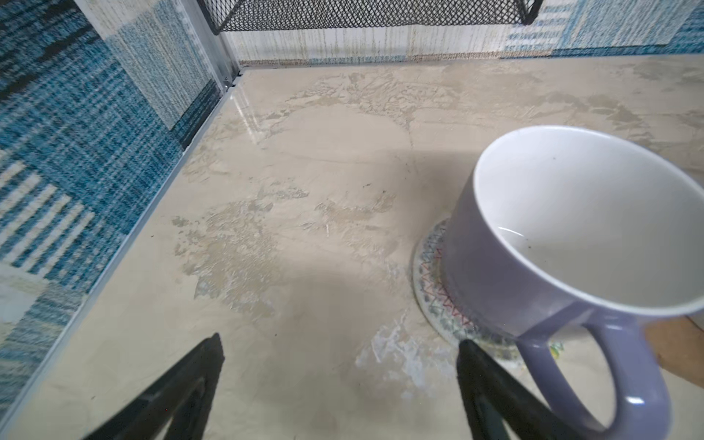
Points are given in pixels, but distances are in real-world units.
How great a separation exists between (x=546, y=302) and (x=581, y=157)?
82mm

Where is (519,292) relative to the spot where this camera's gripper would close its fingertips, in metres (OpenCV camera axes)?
(0.073, -0.021, 0.004)

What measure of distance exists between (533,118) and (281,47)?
36.3 centimetres

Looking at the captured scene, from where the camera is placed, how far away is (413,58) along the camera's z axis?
368 millimetres

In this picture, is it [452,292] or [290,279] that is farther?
[290,279]

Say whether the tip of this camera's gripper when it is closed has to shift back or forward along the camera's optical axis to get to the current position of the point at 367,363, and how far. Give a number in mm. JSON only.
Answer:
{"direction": "forward", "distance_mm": 65}

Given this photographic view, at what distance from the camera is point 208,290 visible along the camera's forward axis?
19.9 centimetres

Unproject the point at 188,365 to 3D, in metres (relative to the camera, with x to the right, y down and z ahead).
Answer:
(-0.047, 0.045, 0.077)

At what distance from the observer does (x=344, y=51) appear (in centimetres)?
38.4

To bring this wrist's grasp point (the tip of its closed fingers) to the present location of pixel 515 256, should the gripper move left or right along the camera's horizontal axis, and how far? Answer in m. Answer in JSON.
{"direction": "right", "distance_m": 0.067}

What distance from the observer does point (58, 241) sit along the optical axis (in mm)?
237

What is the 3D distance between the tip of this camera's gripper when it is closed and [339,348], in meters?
0.08

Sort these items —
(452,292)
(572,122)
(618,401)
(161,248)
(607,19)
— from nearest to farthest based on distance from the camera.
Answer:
1. (618,401)
2. (452,292)
3. (161,248)
4. (572,122)
5. (607,19)

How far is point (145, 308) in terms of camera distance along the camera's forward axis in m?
0.20

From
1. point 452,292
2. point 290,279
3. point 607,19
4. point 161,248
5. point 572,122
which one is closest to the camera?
point 452,292

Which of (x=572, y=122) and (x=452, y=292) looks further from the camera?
(x=572, y=122)

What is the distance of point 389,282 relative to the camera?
0.18m

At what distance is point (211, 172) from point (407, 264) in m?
0.23

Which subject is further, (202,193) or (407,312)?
(202,193)

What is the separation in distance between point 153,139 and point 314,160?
23.3cm

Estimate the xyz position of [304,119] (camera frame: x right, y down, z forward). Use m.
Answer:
(-0.041, -0.108, 0.307)

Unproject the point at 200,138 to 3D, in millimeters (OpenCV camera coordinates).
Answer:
(-173, -87, 312)

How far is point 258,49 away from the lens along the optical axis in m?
0.41

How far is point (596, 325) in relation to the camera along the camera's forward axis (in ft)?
0.29

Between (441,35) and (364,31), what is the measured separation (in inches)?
4.39

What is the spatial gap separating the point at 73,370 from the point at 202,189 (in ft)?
0.53

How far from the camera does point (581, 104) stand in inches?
10.48
